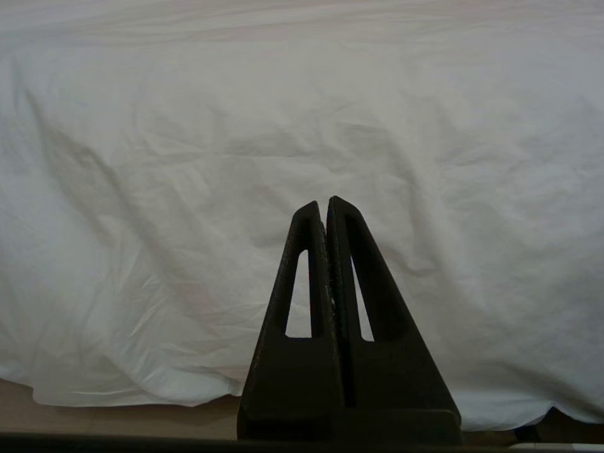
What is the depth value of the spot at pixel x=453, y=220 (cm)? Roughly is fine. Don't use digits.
Forty-two centimetres.
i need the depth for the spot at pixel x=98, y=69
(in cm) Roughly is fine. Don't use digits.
Forty-six centimetres.
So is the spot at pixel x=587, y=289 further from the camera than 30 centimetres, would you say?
Yes.
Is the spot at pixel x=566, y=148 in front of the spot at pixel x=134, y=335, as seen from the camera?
Yes.
